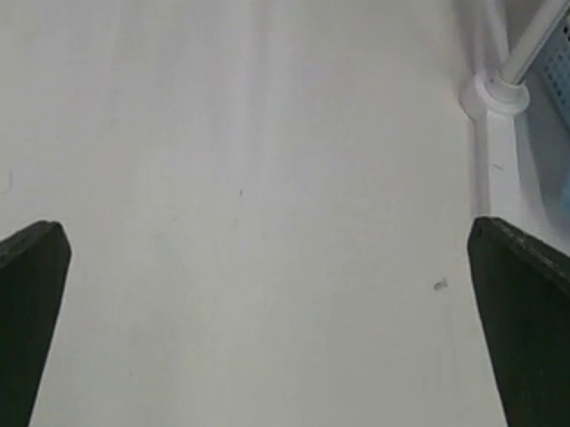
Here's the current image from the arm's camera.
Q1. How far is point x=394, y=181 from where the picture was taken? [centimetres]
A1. 59.0

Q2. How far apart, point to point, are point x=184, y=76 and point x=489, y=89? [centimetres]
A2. 28.2

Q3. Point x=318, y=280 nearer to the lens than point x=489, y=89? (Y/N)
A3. Y

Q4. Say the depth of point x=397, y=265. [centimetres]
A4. 54.8

